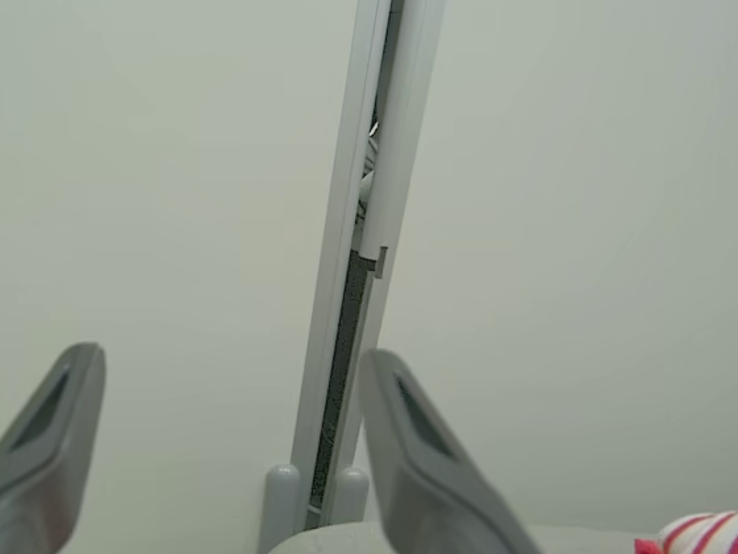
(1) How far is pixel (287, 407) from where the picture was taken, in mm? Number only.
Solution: 698
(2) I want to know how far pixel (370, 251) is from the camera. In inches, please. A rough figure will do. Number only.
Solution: 27
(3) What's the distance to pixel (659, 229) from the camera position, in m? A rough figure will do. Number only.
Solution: 0.75
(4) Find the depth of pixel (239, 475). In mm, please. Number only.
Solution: 705
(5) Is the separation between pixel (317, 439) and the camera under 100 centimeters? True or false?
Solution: True.
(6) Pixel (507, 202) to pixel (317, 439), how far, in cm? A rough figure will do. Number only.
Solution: 32
